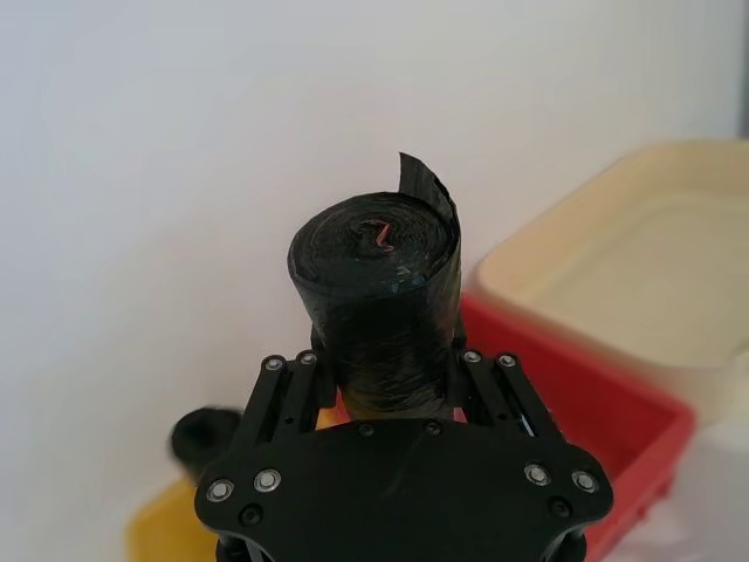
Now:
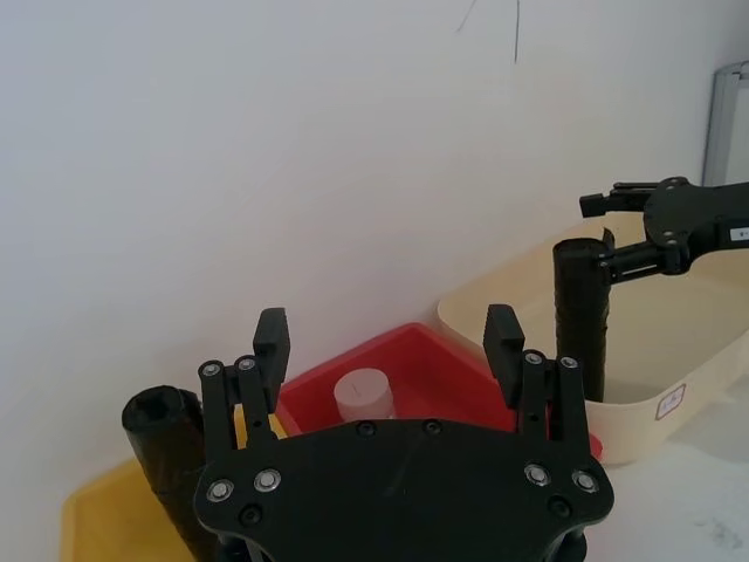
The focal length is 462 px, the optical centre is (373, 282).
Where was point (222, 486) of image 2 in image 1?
on the gripper
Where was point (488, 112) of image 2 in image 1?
[513, 46]
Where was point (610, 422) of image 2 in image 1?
[702, 382]
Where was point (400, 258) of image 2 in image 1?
hidden
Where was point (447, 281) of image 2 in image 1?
[486, 242]
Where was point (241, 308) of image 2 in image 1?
[273, 306]
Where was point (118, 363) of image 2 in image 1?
[152, 385]
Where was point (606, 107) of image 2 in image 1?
[642, 20]
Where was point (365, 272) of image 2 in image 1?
hidden
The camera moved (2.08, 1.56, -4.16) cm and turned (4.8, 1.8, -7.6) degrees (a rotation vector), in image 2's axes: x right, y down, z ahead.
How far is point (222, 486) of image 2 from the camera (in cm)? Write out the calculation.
Same point in image 1: it moves with the camera, so can't triangulate
Depth by eye ≈ 10.3 cm
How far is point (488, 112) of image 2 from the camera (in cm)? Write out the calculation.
Same point in image 1: (513, 46)
Lens distortion: small
Corrected for the turn = (513, 46) rotated by (-4.8, -1.8, 7.6) degrees = (519, 113)
Parallax in x = 519 - 488 = 31 px
Pixels from centre = 519 - 373 = 146 px
Depth = (focal length · move right - pixels from centre · move ahead) / parallax = (462 · 2.08 - 146 · (-4.16)) / 31 = (960.96 - (-607.36)) / 31 = 1568.32 / 31 = 50.6 cm
